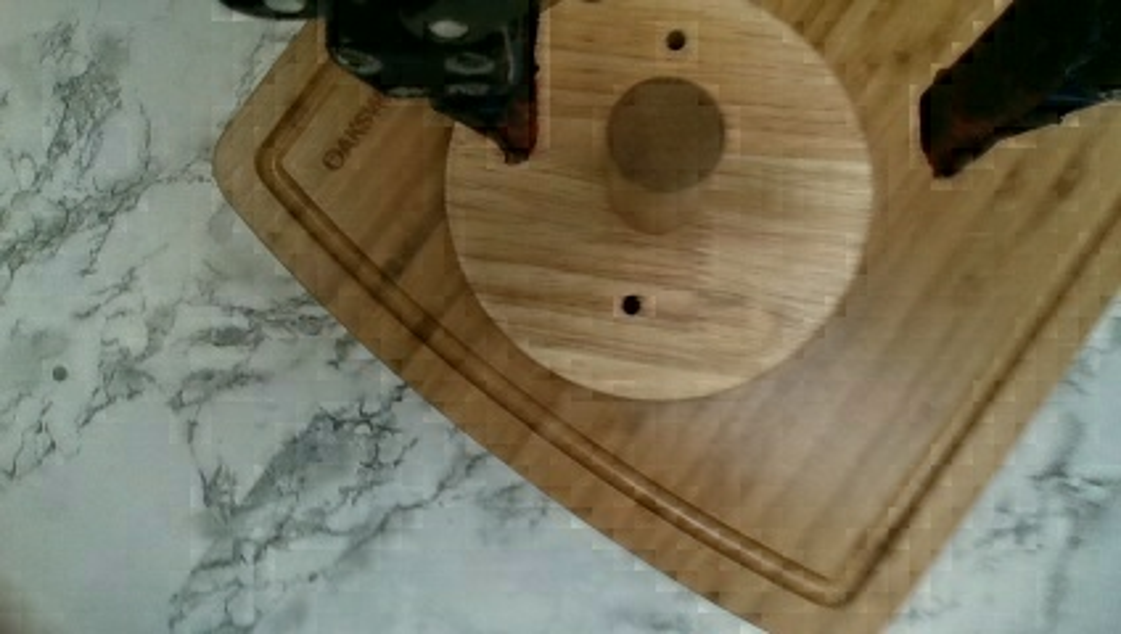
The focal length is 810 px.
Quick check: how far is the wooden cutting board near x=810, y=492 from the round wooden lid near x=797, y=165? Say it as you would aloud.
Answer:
eleven centimetres
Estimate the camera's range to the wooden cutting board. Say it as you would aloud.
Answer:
twenty-nine centimetres
